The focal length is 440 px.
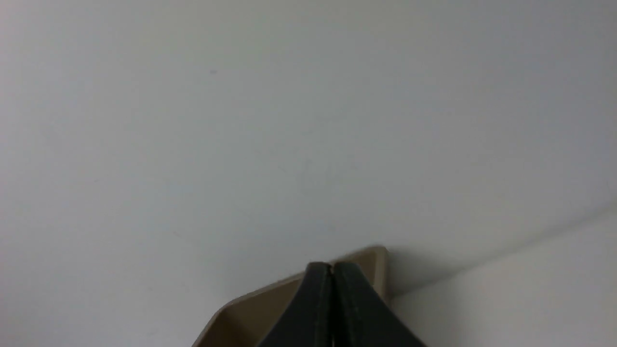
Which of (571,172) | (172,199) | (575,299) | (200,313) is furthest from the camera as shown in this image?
(200,313)

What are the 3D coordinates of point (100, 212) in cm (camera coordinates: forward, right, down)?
(69.5, -34.3, 4.9)

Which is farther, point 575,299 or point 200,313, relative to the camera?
point 200,313

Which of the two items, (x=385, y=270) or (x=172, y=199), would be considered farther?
(x=172, y=199)

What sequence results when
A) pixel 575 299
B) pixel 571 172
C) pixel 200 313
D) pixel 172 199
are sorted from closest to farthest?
pixel 575 299 → pixel 571 172 → pixel 172 199 → pixel 200 313

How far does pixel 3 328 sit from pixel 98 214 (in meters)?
0.361

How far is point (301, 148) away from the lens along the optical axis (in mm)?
604

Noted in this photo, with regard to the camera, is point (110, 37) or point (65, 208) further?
point (65, 208)

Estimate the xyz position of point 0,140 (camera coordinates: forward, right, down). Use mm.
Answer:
(665, -482, -62)

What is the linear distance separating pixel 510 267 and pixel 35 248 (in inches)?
29.52

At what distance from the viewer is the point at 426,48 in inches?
20.85

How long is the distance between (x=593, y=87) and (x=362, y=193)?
307 mm

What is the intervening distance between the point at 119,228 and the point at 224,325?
0.749 feet

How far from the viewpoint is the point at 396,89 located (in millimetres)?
554

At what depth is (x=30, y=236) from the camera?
73.7 cm

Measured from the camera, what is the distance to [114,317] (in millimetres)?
771

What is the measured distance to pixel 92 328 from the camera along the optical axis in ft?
2.591

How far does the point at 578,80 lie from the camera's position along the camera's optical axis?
20.39 inches

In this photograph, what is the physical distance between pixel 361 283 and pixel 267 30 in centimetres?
49.0

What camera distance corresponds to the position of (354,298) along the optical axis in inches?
3.67

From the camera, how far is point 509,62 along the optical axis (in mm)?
522

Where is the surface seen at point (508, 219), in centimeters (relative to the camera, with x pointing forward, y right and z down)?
(59.2, 25.7, 5.1)

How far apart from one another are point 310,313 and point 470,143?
52.3cm
